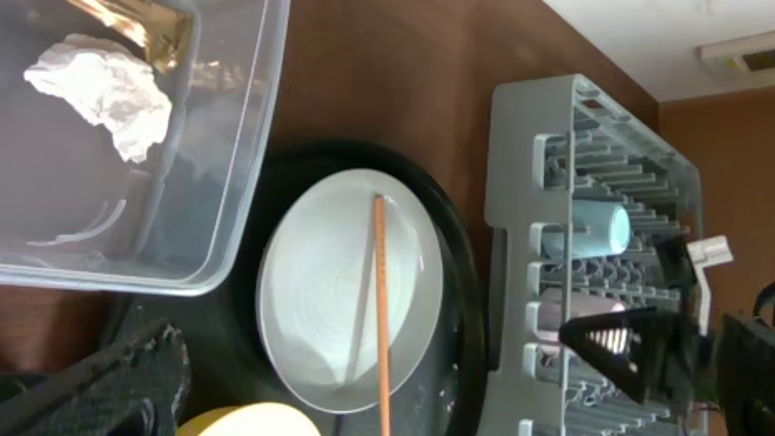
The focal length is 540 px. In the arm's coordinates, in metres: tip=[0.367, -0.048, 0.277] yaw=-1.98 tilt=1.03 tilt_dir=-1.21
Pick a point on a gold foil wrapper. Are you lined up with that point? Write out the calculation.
Gold foil wrapper: at (155, 25)
Spot straight below the gripper: (80, 289)
Error right in the picture ≈ 0.039 m
Error up in the picture ≈ 0.147 m
Picture right, in the arm's axes = (cos(yaw), sin(yaw)) = (cos(-1.98), sin(-1.98)) = (-0.398, -0.917)
Picture up, in the arm's axes = (-sin(yaw), cos(yaw)) = (0.917, -0.398)
Move = error right × picture right + error up × picture up = 0.039 × (-0.398, -0.917) + 0.147 × (0.917, -0.398) = (0.119, -0.094) m
Target = tip + move = (0.367, -0.048) + (0.119, -0.094) = (0.486, -0.142) m
Length of the move = √(0.119² + (-0.094)²) = 0.152 m
Lined up (within 0.02 m)? 0.152 ≥ 0.02, so no
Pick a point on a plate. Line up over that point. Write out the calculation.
Plate: at (316, 267)
Spot straight below the gripper: (80, 289)
Error right in the picture ≈ 0.185 m
Error up in the picture ≈ 0.006 m
Picture right, in the arm's axes = (cos(yaw), sin(yaw)) = (cos(-1.98), sin(-1.98)) = (-0.398, -0.917)
Picture up, in the arm's axes = (-sin(yaw), cos(yaw)) = (0.917, -0.398)
Move = error right × picture right + error up × picture up = 0.185 × (-0.398, -0.917) + 0.006 × (0.917, -0.398) = (-0.068, -0.172) m
Target = tip + move = (0.367, -0.048) + (-0.068, -0.172) = (0.299, -0.220) m
Length of the move = √((-0.068)² + (-0.172)²) = 0.185 m
Lined up already (within 0.02 m)? 0.185 ≥ 0.02, so no
